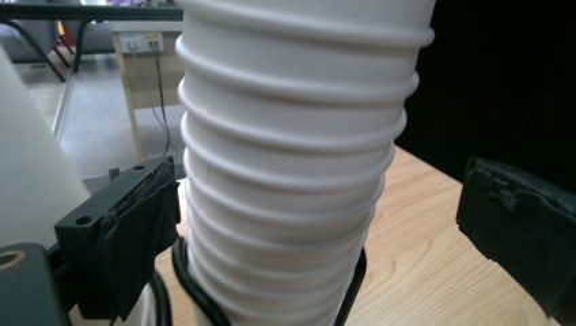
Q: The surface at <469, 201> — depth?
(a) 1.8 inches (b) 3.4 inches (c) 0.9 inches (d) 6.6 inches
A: (b) 3.4 inches
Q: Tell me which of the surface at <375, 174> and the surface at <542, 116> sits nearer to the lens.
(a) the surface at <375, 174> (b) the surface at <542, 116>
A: (a) the surface at <375, 174>
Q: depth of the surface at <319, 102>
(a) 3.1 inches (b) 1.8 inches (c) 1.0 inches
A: (a) 3.1 inches
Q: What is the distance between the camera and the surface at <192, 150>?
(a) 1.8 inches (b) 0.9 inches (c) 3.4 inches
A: (c) 3.4 inches
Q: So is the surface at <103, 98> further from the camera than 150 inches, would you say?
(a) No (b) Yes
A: (a) No
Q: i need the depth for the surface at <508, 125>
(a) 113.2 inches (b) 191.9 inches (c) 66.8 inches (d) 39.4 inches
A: (d) 39.4 inches
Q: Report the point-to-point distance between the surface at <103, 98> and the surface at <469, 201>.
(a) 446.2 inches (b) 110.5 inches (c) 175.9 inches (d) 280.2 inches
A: (b) 110.5 inches
